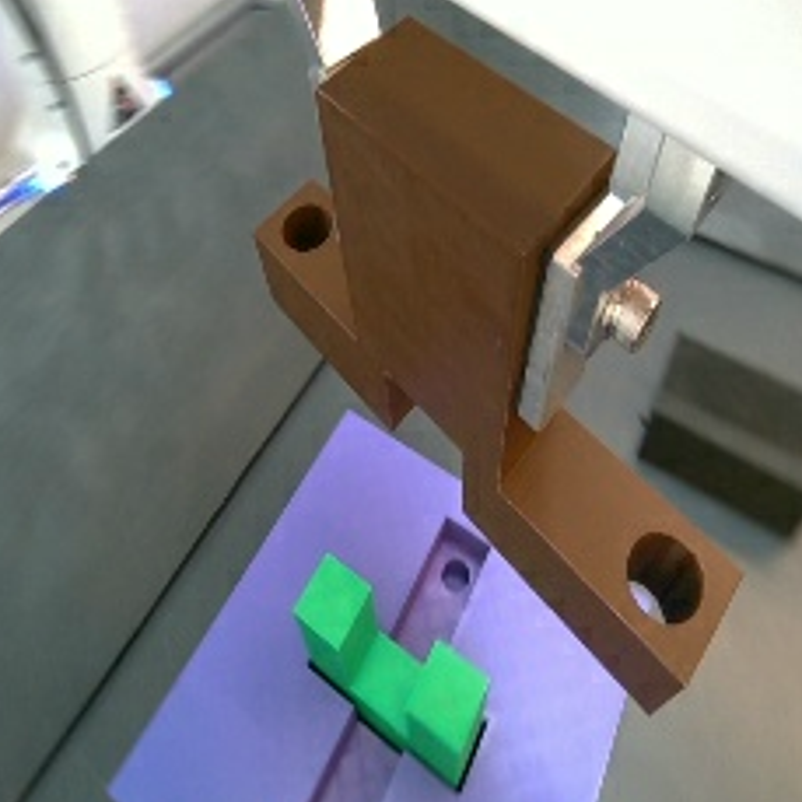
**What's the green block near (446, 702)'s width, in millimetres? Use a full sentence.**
In reality, the green block near (446, 702) is 32 mm wide.

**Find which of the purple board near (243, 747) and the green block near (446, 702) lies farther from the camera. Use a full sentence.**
Of the two, the purple board near (243, 747) and the green block near (446, 702), the farther is the purple board.

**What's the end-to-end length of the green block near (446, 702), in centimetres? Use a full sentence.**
Measured end to end, the green block near (446, 702) is approximately 5.1 cm.

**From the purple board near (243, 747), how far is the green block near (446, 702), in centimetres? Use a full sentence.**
As the crow flies, the purple board near (243, 747) to the green block near (446, 702) is 12.5 cm.

